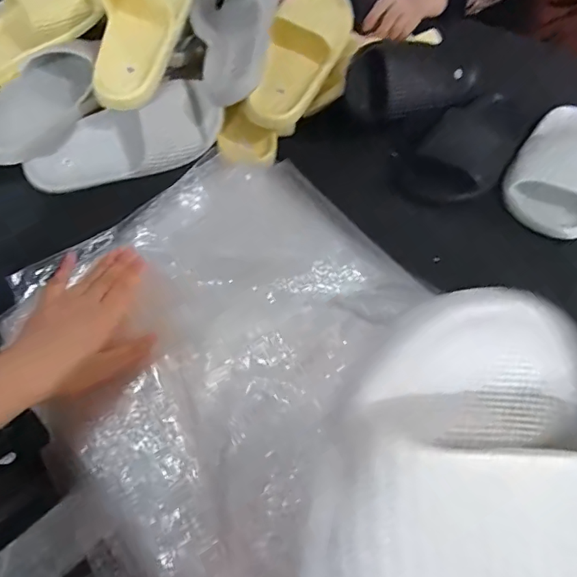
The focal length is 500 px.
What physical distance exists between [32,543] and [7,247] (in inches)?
27.36

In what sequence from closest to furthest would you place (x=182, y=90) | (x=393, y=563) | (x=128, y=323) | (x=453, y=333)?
(x=393, y=563)
(x=453, y=333)
(x=128, y=323)
(x=182, y=90)

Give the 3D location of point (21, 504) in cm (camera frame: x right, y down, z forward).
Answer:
(-39.5, 31.2, 76.4)

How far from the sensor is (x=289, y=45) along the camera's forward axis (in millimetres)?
625

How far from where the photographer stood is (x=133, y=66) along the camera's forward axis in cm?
58.1

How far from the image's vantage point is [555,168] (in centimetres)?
63.5

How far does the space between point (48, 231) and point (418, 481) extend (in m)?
0.641

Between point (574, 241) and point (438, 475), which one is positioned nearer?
point (438, 475)

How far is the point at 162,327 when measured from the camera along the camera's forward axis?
46.8 centimetres

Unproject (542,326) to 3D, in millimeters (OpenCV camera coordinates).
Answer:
(99, 13, 209)

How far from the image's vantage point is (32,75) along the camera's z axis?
2.003 ft

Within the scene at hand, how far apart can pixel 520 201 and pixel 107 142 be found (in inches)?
21.04

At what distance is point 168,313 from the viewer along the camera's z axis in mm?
475

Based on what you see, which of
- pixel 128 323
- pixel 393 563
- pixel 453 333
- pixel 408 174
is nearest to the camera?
pixel 393 563

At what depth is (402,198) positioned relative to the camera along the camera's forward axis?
0.689 m

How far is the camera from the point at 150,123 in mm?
606

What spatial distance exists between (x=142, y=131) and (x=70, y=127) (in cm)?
10.0

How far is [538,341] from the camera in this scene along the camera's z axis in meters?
0.211

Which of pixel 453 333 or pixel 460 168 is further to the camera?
pixel 460 168

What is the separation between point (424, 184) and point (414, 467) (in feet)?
1.805

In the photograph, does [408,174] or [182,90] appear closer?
[182,90]

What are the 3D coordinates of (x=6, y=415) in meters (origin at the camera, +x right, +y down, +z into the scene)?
(-0.228, 0.100, 0.408)

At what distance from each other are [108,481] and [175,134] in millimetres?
425
